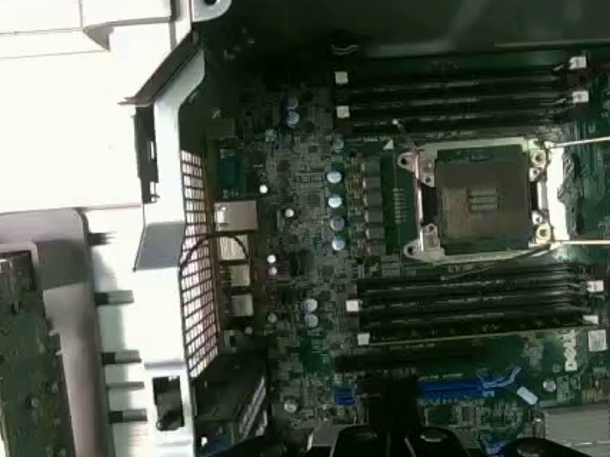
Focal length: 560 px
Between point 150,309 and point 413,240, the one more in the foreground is point 150,309.
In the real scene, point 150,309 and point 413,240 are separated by 7.4 in, point to point.
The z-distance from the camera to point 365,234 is 13.7 in.
